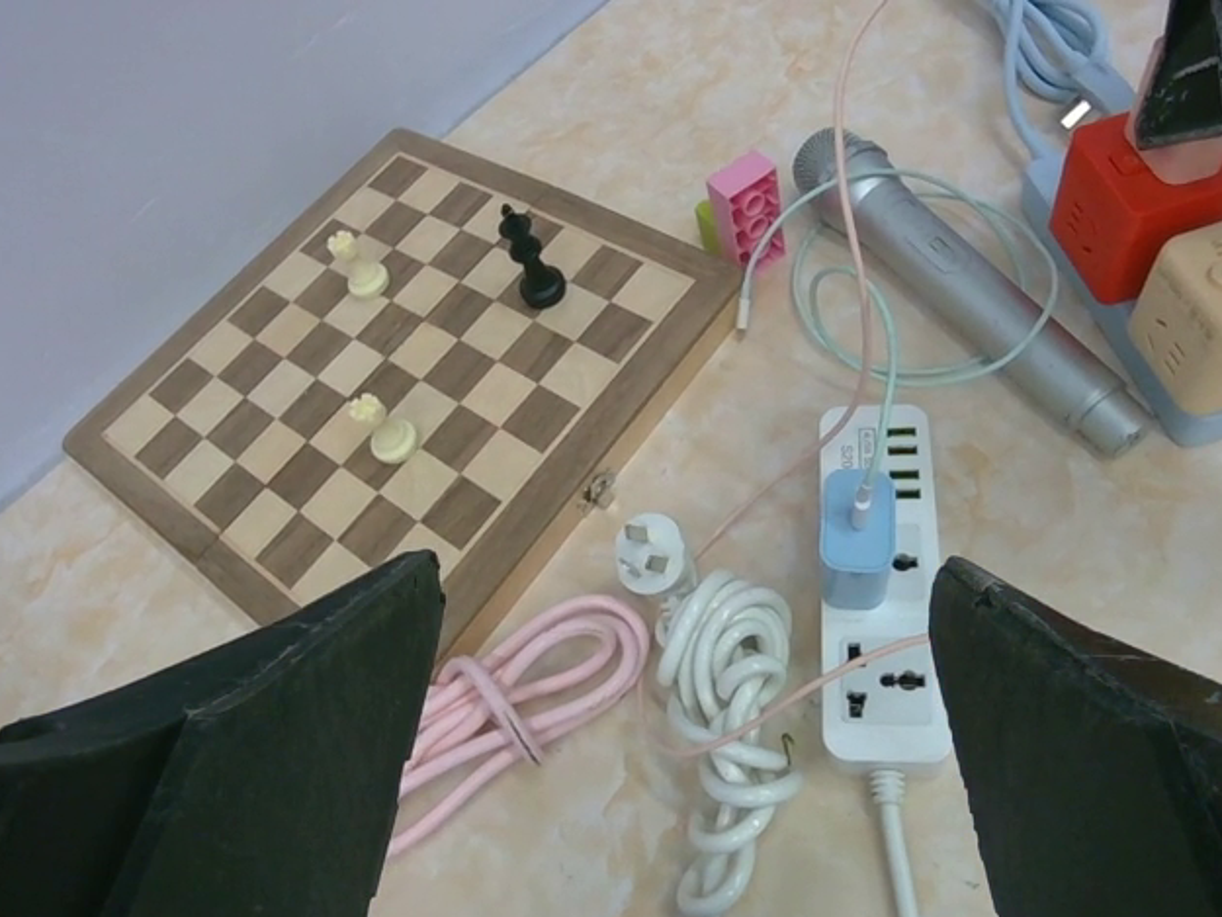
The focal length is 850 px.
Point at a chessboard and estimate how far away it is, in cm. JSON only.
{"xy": [221, 440], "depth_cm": 45.9}
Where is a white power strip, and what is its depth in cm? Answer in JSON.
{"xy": [884, 704], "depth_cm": 32.4}
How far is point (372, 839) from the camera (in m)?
0.119
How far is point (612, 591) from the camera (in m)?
0.401
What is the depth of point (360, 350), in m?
0.473
